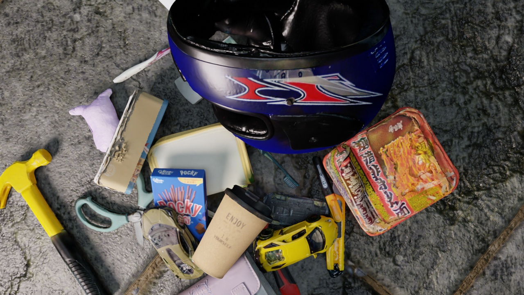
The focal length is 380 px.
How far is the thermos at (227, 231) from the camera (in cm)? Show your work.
Opposite edges: (257, 196), (196, 265)
Real size across the line of sight ~ 14.9 cm
Size in pixels = sqrt((257 - 196)**2 + (265 - 196)**2) = 92 px
Distance = focal length * real size / size in pixels = 380 * 14.9 / 92 = 61.5 cm
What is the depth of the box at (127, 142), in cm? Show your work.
Opposite edges: (151, 94), (110, 189)
Real size across the line of sight ~ 17.3 cm
Size in pixels = sqrt((151 - 110)**2 + (189 - 94)**2) = 103 px
Distance = focal length * real size / size in pixels = 380 * 17.3 / 103 = 63.8 cm
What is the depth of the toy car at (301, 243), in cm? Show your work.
Opposite edges: (254, 257), (337, 228)
Real size across the line of sight ~ 15.0 cm
Size in pixels = sqrt((337 - 254)**2 + (257 - 228)**2) = 88 px
Distance = focal length * real size / size in pixels = 380 * 15.0 / 88 = 64.8 cm
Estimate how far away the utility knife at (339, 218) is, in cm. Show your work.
Opposite edges: (335, 188), (335, 277)
Real size across the line of sight ~ 16.0 cm
Size in pixels = 277 - 188 = 89 px
Distance = focal length * real size / size in pixels = 380 * 16.0 / 89 = 68.3 cm
